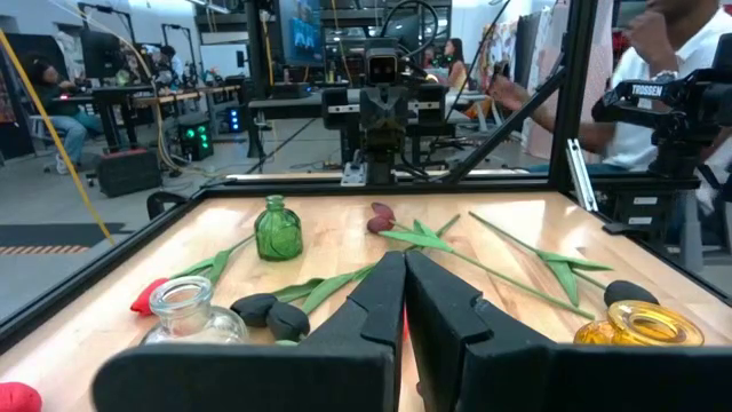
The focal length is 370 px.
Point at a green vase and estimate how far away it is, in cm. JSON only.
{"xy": [278, 229], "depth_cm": 50.0}
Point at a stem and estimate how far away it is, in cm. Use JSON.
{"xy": [517, 284], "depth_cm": 43.8}
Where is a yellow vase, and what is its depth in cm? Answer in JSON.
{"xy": [642, 324], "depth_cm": 22.9}
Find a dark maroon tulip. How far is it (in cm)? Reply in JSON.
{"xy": [380, 223], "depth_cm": 56.9}
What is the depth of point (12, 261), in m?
2.384
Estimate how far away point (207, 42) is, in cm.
528.0
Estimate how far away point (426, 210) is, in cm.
67.8
